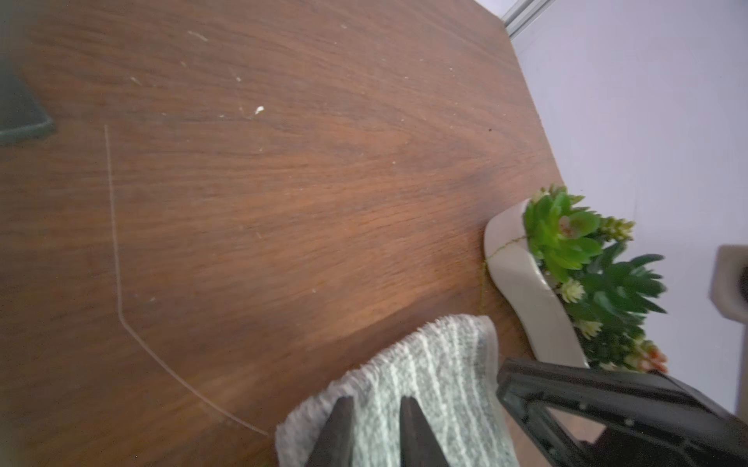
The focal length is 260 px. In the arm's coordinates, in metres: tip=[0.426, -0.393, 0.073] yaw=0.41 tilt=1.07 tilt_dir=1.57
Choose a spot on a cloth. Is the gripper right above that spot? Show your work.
Cloth: at (440, 367)
Going straight down, the gripper lands at: (329, 390)
Offset right in the picture ≈ 0.063 m
Offset up in the picture ≈ 0.011 m
Picture right, in the arm's axes = (cos(yaw), sin(yaw)) = (cos(0.41), sin(0.41)) = (0.917, 0.399)
Picture up, in the arm's axes = (-sin(yaw), cos(yaw)) = (-0.399, 0.917)
Move = offset right × picture right + offset up × picture up = 0.063 × (0.917, 0.399) + 0.011 × (-0.399, 0.917) = (0.053, 0.035) m
New position = tip + move = (0.426, -0.393) + (0.053, 0.035) = (0.479, -0.358) m
Distance to move = √(0.053² + 0.035²) = 0.064 m
Lined up (within 0.02 m)? 0.064 ≥ 0.02, so no
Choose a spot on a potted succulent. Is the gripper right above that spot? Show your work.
Potted succulent: at (580, 295)
Going straight down, the gripper lands at: (329, 390)
Offset right in the picture ≈ 0.168 m
Offset up in the picture ≈ 0.057 m
Picture right, in the arm's axes = (cos(yaw), sin(yaw)) = (cos(0.41), sin(0.41)) = (0.917, 0.399)
Picture up, in the arm's axes = (-sin(yaw), cos(yaw)) = (-0.399, 0.917)
Move = offset right × picture right + offset up × picture up = 0.168 × (0.917, 0.399) + 0.057 × (-0.399, 0.917) = (0.131, 0.119) m
New position = tip + move = (0.426, -0.393) + (0.131, 0.119) = (0.557, -0.274) m
Distance to move = √(0.131² + 0.119²) = 0.177 m
Lined up (within 0.02 m)? 0.177 ≥ 0.02, so no
